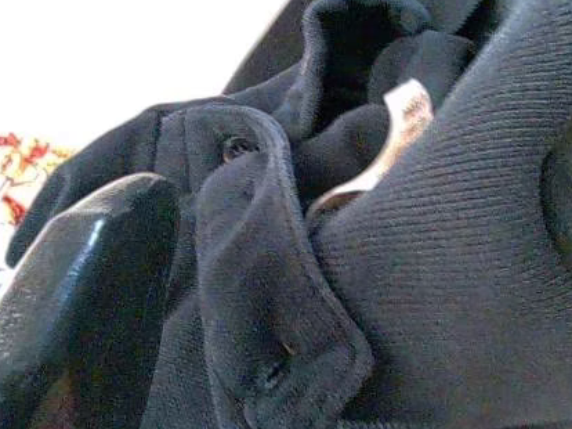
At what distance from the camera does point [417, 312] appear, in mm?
98 mm
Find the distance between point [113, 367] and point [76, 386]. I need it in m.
0.008 m
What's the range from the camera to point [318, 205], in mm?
112 mm
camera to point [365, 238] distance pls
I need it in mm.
99 mm
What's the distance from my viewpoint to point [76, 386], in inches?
2.4 in
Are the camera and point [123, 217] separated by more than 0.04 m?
yes
